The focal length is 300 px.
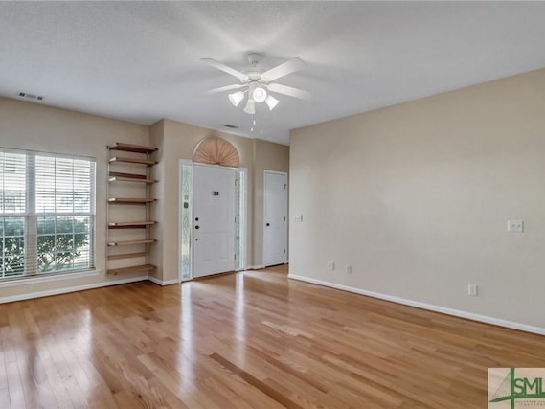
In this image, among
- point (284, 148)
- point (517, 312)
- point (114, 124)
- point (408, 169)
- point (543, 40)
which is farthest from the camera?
point (284, 148)

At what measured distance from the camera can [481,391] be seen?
2057 mm

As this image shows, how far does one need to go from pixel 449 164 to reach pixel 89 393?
162 inches

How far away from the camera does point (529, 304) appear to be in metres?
3.03

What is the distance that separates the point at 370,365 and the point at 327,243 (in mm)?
2557

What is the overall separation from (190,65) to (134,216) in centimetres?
309

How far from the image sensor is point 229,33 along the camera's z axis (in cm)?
247

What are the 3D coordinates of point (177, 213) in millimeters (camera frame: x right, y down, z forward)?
(-1597, 145, 5123)

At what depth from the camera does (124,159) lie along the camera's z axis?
477 centimetres

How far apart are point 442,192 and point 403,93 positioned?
4.29 feet

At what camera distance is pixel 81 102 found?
13.8 ft

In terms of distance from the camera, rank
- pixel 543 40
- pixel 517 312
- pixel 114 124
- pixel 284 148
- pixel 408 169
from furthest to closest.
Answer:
1. pixel 284 148
2. pixel 114 124
3. pixel 408 169
4. pixel 517 312
5. pixel 543 40

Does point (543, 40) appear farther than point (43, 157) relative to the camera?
No

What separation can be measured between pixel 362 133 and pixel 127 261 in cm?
434

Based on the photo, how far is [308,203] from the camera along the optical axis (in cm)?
518

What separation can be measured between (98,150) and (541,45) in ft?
18.3

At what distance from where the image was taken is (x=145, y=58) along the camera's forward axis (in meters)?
2.92

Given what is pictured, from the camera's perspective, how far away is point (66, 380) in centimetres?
225

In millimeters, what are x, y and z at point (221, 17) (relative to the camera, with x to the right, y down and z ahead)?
(-380, -1406, 2276)

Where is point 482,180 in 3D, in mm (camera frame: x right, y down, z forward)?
(2367, -270, 3335)

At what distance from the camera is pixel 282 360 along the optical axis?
2513 mm

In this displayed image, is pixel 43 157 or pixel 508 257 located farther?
pixel 43 157

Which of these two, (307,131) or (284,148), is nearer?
(307,131)
